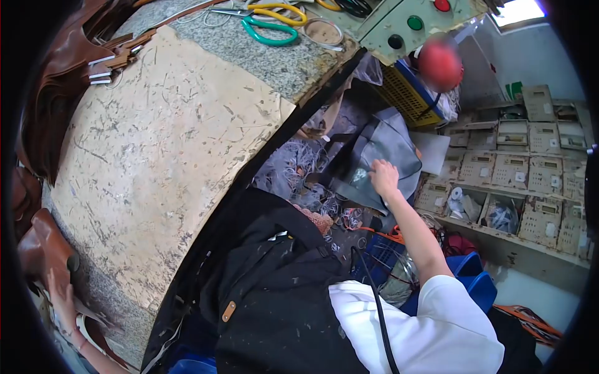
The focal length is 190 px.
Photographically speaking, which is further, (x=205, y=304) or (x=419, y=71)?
(x=419, y=71)

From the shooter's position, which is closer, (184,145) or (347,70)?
(184,145)

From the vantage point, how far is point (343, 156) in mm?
618

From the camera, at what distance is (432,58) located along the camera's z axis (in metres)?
0.636

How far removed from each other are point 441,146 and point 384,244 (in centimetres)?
67.7

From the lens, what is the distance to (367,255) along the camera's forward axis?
3.418ft

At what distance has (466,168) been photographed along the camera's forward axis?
715 millimetres

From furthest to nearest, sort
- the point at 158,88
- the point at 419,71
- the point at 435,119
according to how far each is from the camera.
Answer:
the point at 435,119
the point at 419,71
the point at 158,88

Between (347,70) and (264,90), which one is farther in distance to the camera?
(347,70)

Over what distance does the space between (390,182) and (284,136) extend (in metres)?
0.291

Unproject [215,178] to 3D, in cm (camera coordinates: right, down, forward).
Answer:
(-12.4, -1.8, 25.0)

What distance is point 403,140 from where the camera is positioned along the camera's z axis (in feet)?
1.893

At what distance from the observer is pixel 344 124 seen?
103.1 cm

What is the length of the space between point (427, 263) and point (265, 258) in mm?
304

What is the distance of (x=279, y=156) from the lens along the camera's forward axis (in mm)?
868

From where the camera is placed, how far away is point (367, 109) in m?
1.093

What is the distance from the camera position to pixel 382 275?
0.858 meters

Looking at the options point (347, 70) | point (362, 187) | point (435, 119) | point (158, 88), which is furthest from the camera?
point (435, 119)

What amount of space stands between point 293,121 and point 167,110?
0.220 m

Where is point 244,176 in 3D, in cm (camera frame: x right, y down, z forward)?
(-11.2, -2.7, 34.9)

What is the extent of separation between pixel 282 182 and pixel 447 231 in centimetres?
83.4

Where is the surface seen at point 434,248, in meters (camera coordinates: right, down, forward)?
(0.257, 0.113, 0.301)

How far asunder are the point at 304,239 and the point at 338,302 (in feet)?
0.572
